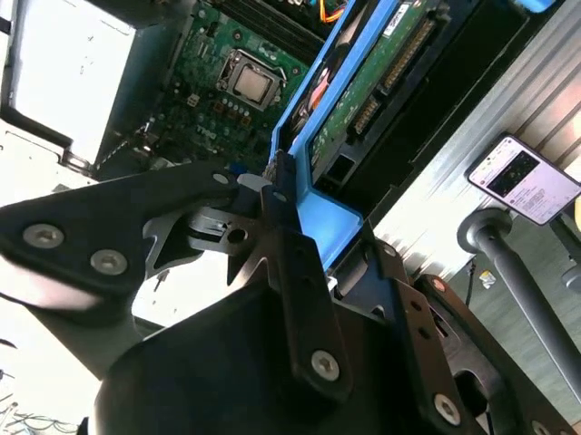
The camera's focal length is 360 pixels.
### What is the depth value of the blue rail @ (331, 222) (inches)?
5.1

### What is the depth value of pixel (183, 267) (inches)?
23.5

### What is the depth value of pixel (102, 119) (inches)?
12.1

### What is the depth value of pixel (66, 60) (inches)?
11.1

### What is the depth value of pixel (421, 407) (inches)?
2.6

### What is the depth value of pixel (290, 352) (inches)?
2.5

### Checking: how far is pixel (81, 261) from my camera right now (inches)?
2.5

